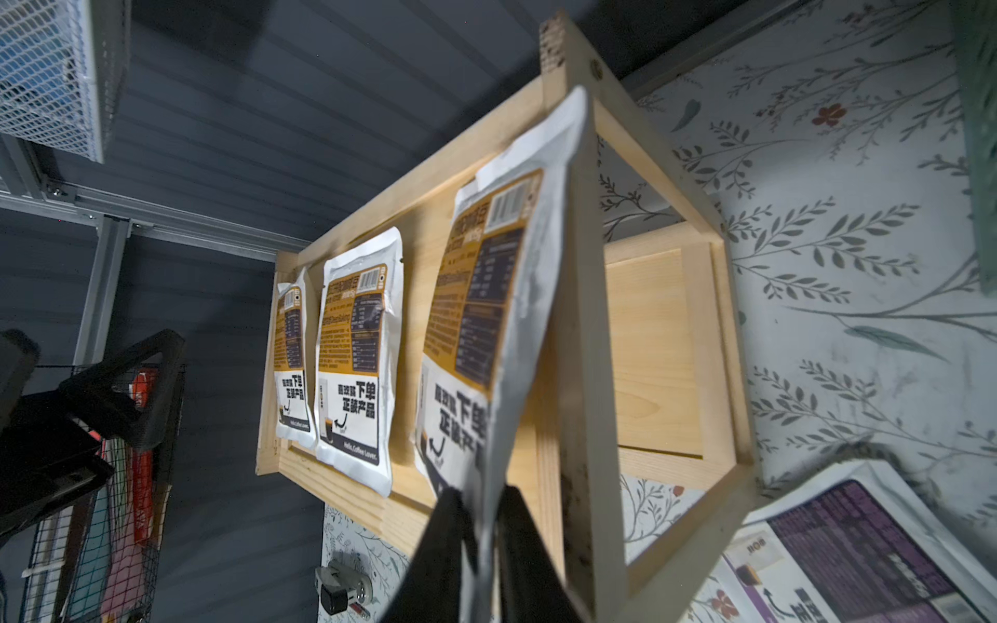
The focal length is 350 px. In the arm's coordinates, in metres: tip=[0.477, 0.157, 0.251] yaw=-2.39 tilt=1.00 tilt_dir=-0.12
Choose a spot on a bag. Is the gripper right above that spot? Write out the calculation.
Bag: pixel (361, 295)
Going straight down, the gripper lands at: (705, 440)
Gap right in the picture ≈ -0.108 m
Gap up in the picture ≈ 0.078 m
Picture right, in the arm's axes = (cos(yaw), sin(yaw)) = (cos(-2.39), sin(-2.39)) = (-0.731, -0.683)
Picture up, in the arm's axes = (-sin(yaw), cos(yaw)) = (0.683, -0.731)
Move = gap right * picture right + gap up * picture up = -0.108 * (-0.731, -0.683) + 0.078 * (0.683, -0.731) = (0.132, 0.017) m
Target = tip + move = (0.477, 0.157) + (0.132, 0.017) = (0.609, 0.174) m
Length of the move = sqrt(0.132^2 + 0.017^2) = 0.133 m
Lined up (within 0.02 m)? 0.133 >= 0.02, so no
